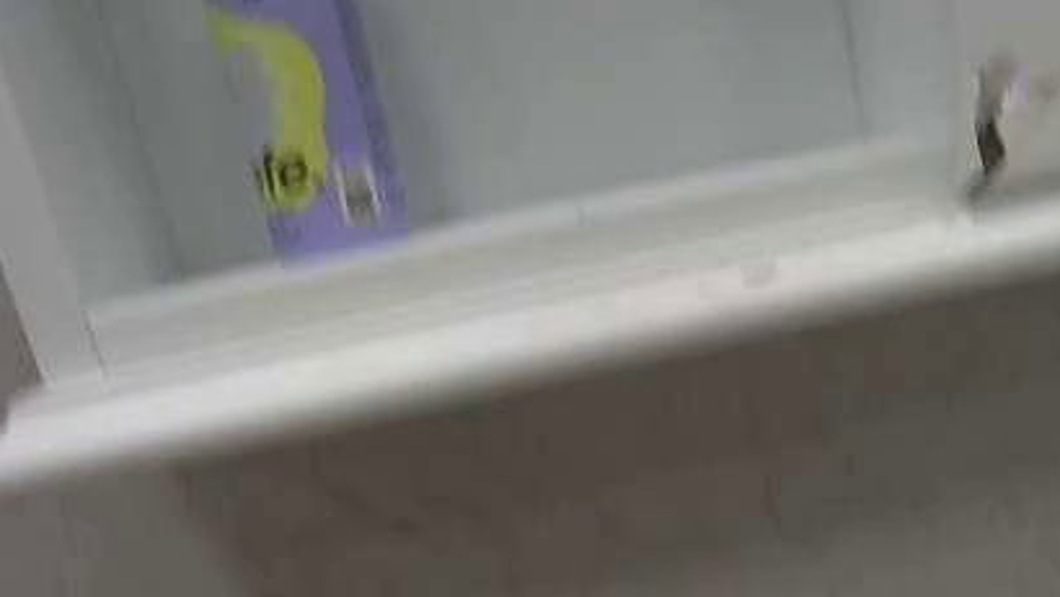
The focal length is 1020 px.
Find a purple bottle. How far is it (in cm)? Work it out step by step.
Position in the image: (285, 29)
Opposite edges: (226, 63), (361, 26)
Span in the image = sqrt((361 - 226)**2 + (63 - 26)**2) = 140 px
Real span ~ 4.2 cm
Distance from the camera = focal length * real span / span in the image = 1020 * 4.2 / 140 = 30.6 cm
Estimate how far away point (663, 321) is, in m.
0.289
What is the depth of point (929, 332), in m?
0.426
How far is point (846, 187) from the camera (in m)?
0.307
